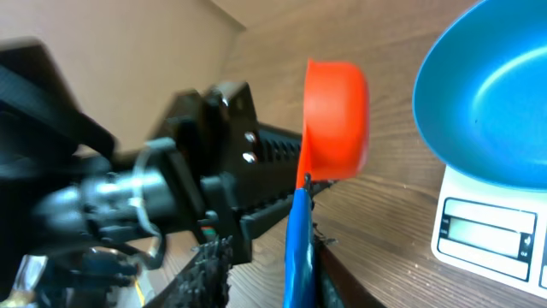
Query: Please tell me whether the white scale or the orange scoop is farther from the camera.
Result: The white scale.
Query: gripper aperture needed for the orange scoop? No need to be exact.
Result: 3 cm.
Query: how far between the orange scoop at column 335, row 132 and the white scale at column 491, row 219
No need to be exact.
Result: 22 cm.
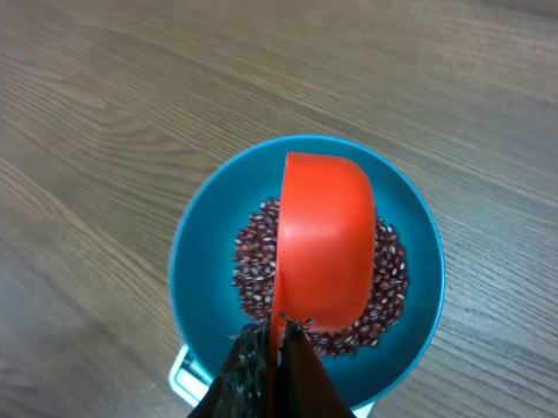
Query: Please tell me whether the blue bowl or the scoop at column 327, row 204 is farther from the camera.
Result: The blue bowl.
Query: how far between the scoop at column 327, row 204 and the blue bowl at column 244, row 181
No need to be exact.
Result: 16 cm.
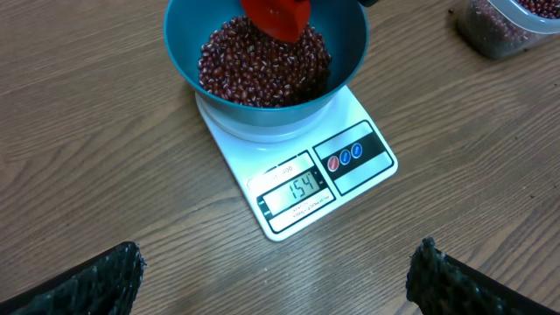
Query: how far between the blue bowl at column 195, row 17 and the white scale at column 306, row 163
No need to be exact.
Result: 17 cm.
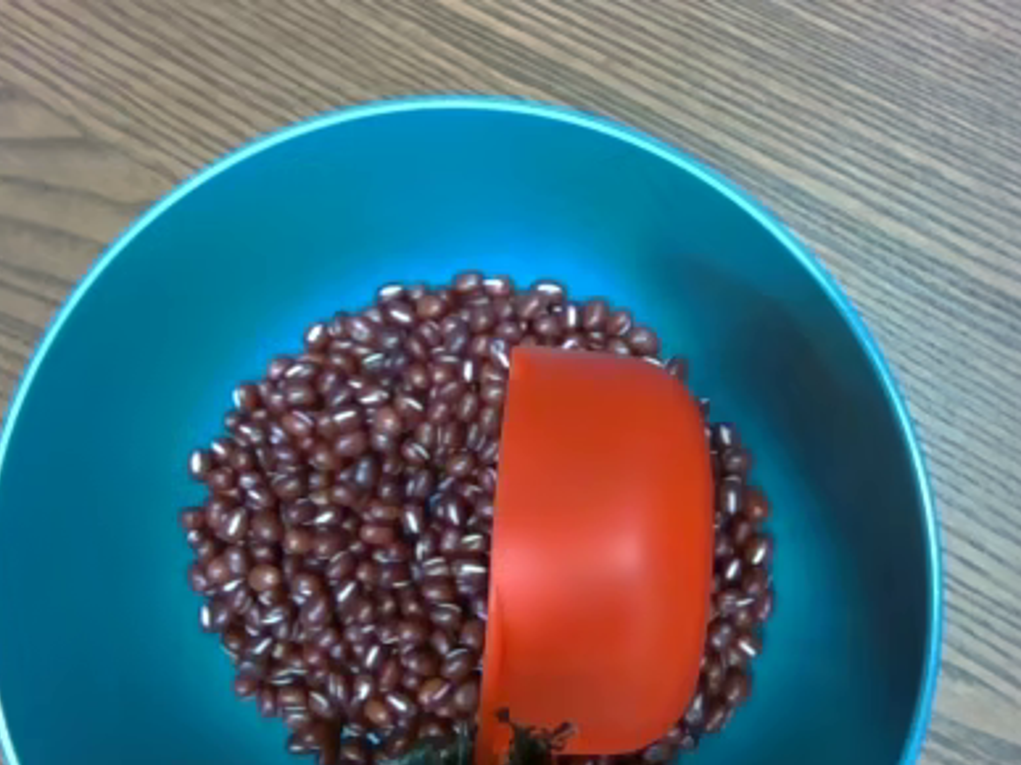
Query: how far between the scoop at column 605, row 478 and the blue bowl at column 418, row 188
No need to be exact.
Result: 9 cm.
